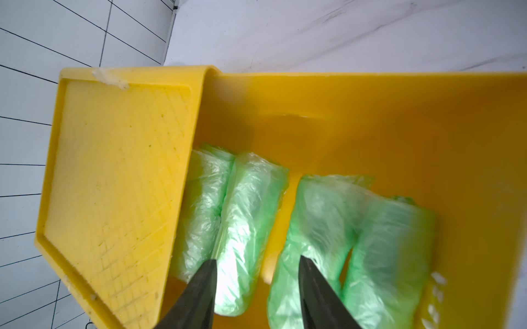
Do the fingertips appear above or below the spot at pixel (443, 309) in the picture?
Above.

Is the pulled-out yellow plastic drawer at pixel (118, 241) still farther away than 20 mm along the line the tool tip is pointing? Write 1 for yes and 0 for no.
1

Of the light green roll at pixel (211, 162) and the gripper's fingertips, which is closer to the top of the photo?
The light green roll at pixel (211, 162).

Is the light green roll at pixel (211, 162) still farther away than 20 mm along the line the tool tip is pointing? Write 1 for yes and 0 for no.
1

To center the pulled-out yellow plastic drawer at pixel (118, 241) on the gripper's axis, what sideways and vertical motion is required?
10.4 cm to the left and 2.1 cm down.

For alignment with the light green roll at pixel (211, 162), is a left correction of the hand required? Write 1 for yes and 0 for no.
1

